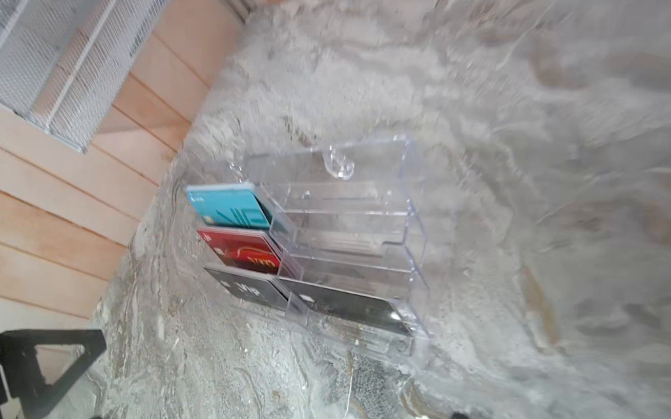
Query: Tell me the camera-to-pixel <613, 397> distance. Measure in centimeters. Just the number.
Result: 18.7
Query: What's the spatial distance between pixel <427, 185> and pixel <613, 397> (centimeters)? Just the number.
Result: 15.6
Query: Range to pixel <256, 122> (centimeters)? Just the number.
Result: 44.6
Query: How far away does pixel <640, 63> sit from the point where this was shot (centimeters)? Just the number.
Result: 25.2
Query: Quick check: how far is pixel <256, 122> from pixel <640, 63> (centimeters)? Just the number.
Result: 34.6
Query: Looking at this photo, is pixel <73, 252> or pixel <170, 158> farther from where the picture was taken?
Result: pixel <170, 158>
